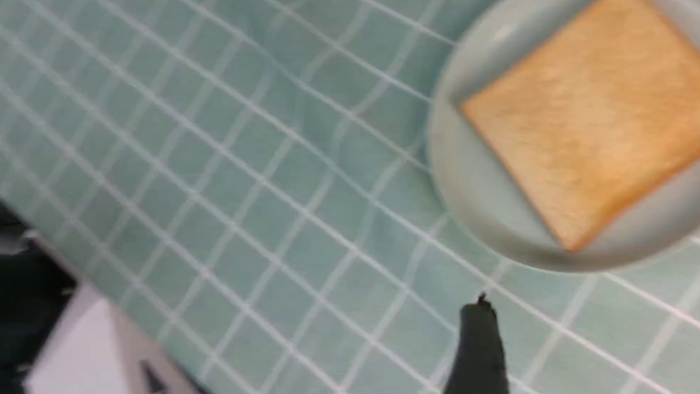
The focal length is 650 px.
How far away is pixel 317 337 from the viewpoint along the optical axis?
0.444 m

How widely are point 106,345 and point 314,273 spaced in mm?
199

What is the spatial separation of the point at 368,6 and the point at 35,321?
0.351m

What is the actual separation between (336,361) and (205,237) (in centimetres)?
14.6

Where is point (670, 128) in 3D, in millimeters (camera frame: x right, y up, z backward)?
(171, 37, -338)

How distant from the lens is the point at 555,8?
0.395 m

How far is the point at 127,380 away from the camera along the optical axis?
519 mm

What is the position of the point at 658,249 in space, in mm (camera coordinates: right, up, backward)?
(166, -28, -342)

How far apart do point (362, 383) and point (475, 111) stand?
189 millimetres

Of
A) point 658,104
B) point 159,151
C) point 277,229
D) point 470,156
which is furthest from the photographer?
point 159,151

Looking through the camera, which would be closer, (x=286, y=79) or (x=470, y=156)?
(x=470, y=156)

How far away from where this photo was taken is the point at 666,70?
339mm

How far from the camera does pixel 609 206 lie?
35.0cm

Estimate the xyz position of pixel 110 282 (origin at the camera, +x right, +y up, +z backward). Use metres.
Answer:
(-0.194, -0.070, -0.544)

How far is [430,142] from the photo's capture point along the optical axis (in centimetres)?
40.2

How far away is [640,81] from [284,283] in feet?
0.874

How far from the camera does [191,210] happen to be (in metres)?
0.517

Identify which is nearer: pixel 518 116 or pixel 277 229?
pixel 518 116

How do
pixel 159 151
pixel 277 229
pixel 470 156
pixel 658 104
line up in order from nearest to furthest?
pixel 658 104 → pixel 470 156 → pixel 277 229 → pixel 159 151

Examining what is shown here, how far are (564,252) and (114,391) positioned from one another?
363mm

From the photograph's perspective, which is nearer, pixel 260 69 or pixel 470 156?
pixel 470 156

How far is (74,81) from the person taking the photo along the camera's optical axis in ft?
2.006

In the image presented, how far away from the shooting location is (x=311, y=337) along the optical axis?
0.446 m
